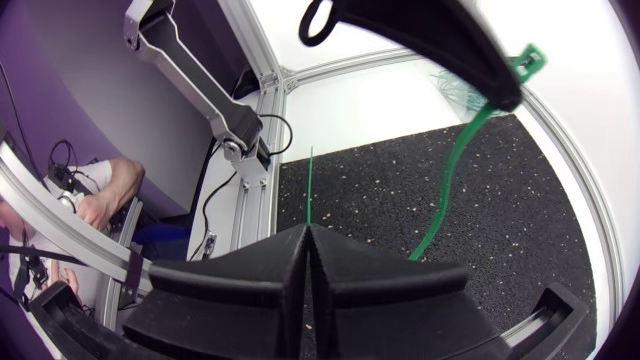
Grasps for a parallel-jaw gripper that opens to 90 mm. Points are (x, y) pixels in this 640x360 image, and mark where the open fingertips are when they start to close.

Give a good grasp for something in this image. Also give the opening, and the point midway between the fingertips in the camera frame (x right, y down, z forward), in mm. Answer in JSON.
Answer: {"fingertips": [[426, 166], [467, 181]], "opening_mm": 54, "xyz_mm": [157, 6, 227]}

